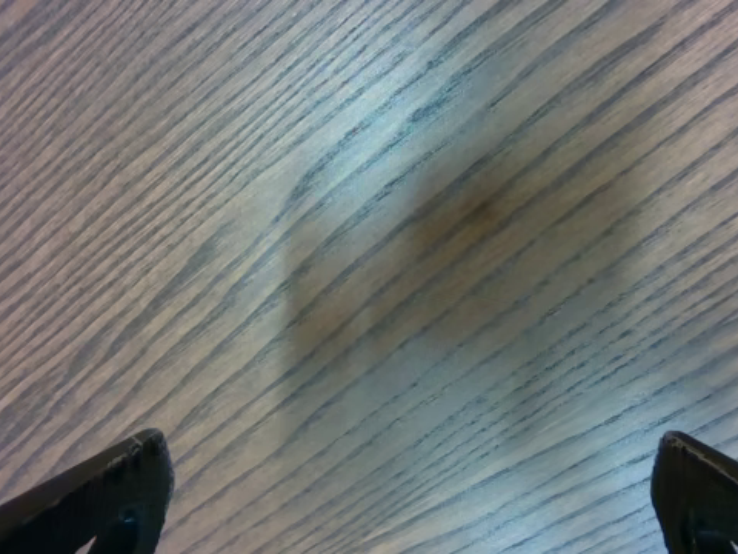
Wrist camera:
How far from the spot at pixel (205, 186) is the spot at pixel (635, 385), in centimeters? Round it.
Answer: Close to 15 cm.
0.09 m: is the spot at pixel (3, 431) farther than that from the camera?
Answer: yep
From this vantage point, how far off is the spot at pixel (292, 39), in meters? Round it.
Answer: About 0.15 m.
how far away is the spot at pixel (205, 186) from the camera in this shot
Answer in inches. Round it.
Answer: The spot at pixel (205, 186) sits about 7 in away.
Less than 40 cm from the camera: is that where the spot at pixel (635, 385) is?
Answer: yep
